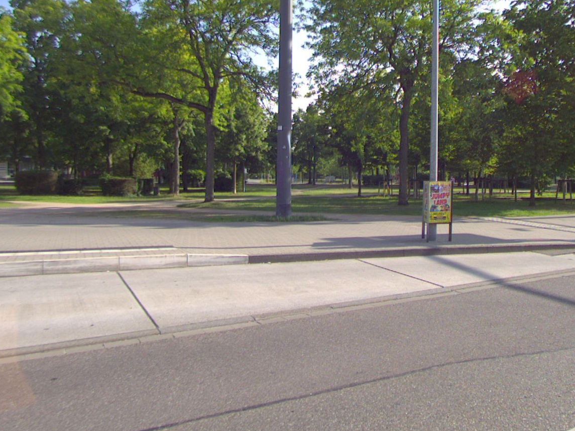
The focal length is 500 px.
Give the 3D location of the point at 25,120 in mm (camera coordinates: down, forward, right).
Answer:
(-6852, 37896, -19302)

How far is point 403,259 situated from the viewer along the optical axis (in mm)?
8886

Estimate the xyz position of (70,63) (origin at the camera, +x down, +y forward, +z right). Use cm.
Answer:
(-626, 2159, -924)

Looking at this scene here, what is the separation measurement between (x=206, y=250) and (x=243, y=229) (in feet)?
12.8

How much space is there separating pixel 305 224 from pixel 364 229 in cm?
202

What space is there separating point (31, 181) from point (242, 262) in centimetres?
3174

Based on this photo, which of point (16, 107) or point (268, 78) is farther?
point (16, 107)

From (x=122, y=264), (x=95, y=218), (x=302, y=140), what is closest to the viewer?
(x=122, y=264)

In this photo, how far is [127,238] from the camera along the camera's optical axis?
9853 millimetres

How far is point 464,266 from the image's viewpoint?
8306mm

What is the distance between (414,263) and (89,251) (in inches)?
208

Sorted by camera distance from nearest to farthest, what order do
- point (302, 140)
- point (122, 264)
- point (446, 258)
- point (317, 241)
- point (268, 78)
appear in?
point (122, 264)
point (446, 258)
point (317, 241)
point (268, 78)
point (302, 140)

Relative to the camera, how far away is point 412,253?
9.38 metres

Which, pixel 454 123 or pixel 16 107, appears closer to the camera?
pixel 454 123

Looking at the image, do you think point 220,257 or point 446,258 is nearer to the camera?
point 220,257

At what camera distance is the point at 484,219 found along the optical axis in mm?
15938

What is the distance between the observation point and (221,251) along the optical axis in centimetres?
852

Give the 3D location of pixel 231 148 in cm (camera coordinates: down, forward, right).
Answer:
(-629, 4840, -538)

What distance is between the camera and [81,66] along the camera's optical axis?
22.3 metres

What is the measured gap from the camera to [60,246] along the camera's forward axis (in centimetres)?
872

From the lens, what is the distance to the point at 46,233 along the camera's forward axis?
417 inches

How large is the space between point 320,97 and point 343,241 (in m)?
12.0

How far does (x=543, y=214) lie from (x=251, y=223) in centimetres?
1087
